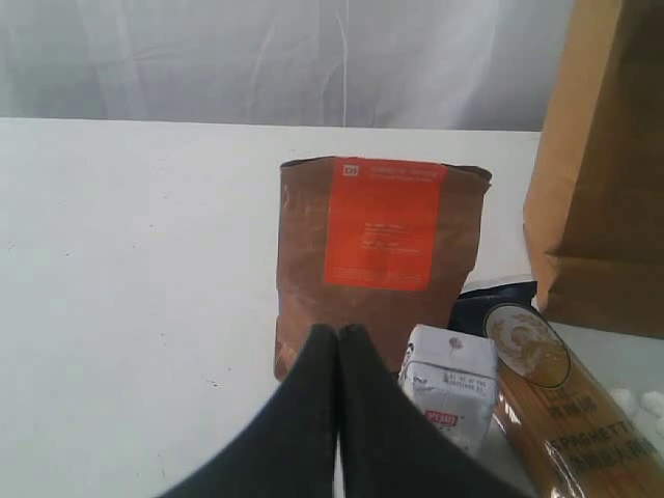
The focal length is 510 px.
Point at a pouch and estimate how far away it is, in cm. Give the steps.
Location: (379, 260)
Edge pixels: (278, 266), (467, 273)
Apparent span = sqrt((467 - 278)^2 + (273 - 266)^2) = 189 px
True span ≈ 11.8 cm
Depth = focal length * true span / apparent span = 510 * 11.8 / 189 = 31.8 cm
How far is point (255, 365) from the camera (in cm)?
37.8
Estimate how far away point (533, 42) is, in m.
0.73
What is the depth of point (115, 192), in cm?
57.2
